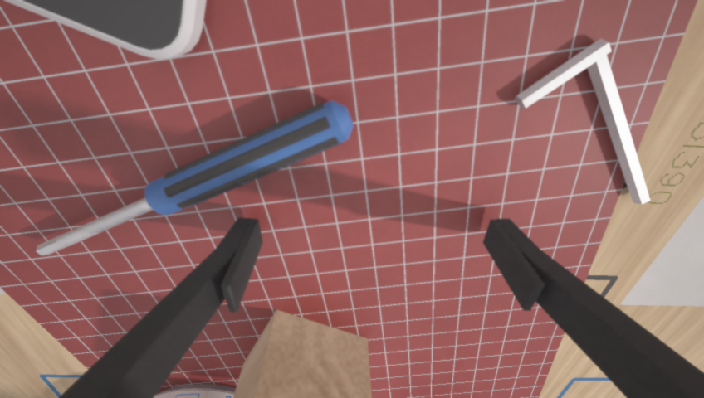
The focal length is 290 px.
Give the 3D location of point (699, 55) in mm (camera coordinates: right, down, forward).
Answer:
(96, -40, 79)

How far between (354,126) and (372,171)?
0.016 m

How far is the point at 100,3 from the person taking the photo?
0.063 m

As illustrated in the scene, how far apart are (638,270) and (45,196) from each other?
0.226 metres

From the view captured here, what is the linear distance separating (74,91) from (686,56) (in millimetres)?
169

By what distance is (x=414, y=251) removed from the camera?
0.111m

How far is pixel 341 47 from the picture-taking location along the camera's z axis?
75 millimetres

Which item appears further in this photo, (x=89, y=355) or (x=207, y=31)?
(x=89, y=355)

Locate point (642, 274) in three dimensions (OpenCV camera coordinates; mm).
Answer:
(124, 32, 122)

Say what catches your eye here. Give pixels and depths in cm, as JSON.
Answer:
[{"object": "screwdriver", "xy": [227, 168], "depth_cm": 7.9}, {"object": "hex key", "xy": [607, 104], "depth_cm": 8.1}]

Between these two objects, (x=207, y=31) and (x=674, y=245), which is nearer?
(x=207, y=31)

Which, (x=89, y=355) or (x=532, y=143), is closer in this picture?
(x=532, y=143)

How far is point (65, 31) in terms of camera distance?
0.072m

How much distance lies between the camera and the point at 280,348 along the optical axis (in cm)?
11.4

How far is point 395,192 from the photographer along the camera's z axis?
9.8cm

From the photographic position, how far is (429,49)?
0.076 meters

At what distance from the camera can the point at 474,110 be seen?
8.4cm
